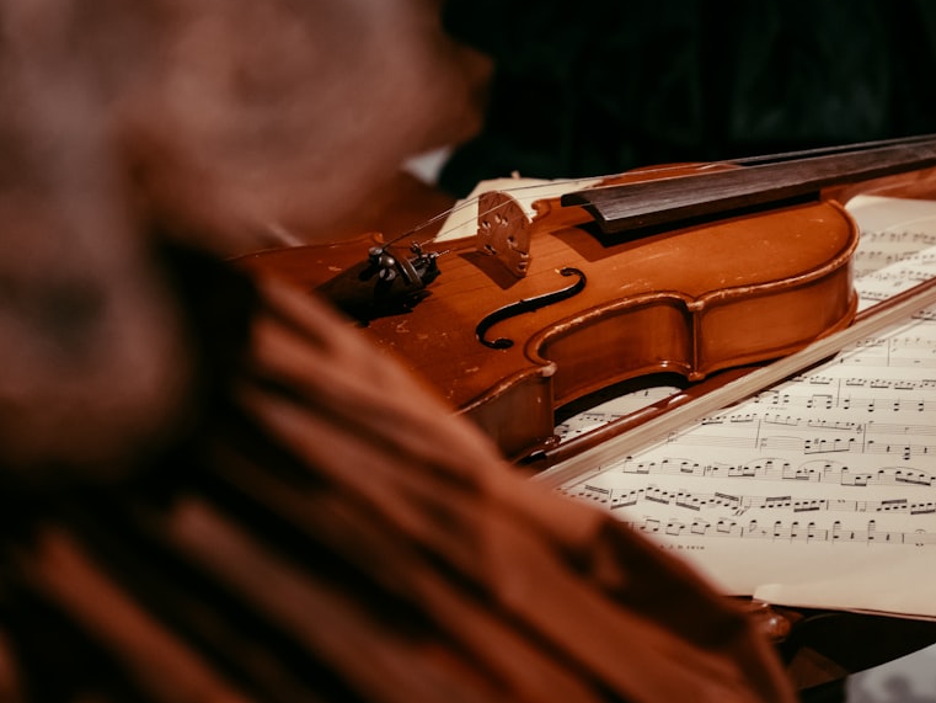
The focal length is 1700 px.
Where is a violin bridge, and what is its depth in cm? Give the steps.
Location: (504, 232)
Endpoints: (490, 192), (520, 277)
Apparent span = sqrt((520 - 490)^2 + (277 - 192)^2) = 90 px
Actual span ≈ 4.8 cm
Depth = focal length * actual span / apparent span = 1700 * 4.8 / 90 = 90.7 cm
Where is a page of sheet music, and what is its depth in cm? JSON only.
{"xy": [851, 452], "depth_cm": 86.0}
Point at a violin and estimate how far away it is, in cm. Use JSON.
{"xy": [664, 270], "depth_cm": 91.1}
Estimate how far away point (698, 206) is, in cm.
94.6
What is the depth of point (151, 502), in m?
0.559
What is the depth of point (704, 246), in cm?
93.3
